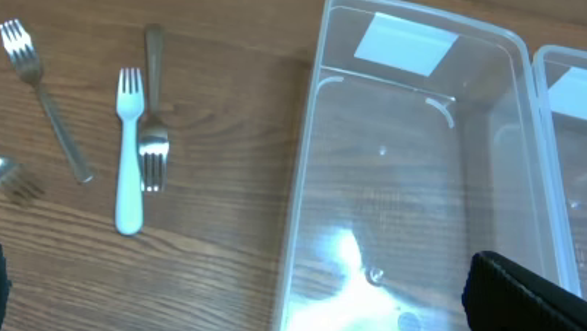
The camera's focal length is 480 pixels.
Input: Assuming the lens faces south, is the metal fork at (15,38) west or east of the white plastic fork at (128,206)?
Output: east
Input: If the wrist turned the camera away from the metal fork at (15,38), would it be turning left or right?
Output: right
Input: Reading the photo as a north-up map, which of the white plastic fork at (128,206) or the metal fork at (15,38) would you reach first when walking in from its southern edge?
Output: the white plastic fork
